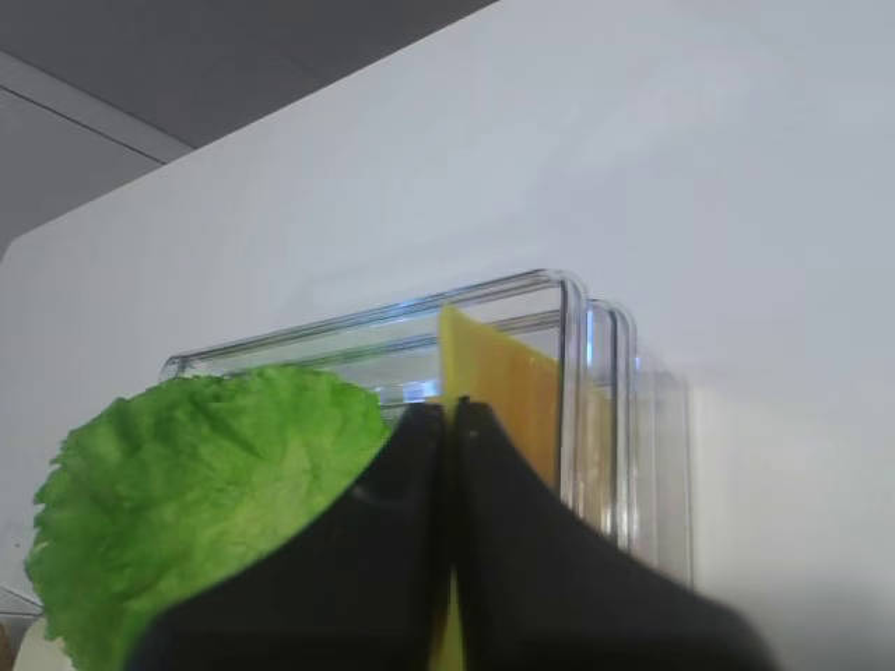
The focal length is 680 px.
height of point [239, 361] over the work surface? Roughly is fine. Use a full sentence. Point [239, 361] is 0.06 metres above the work surface.
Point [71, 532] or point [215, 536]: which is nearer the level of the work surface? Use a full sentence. Of point [71, 532] and point [215, 536], point [215, 536] is lower.
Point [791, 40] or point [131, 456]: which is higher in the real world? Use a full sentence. Of point [791, 40] and point [131, 456], point [131, 456] is higher.
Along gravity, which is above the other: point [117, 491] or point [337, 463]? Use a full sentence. The one that's higher is point [117, 491].
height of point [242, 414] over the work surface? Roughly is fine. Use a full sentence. Point [242, 414] is 0.05 metres above the work surface.
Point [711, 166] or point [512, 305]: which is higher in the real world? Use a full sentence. Of point [711, 166] and point [512, 305], point [512, 305] is higher.
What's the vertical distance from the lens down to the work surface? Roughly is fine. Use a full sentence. The lens's height over the work surface is 0.20 metres.
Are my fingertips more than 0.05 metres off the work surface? yes
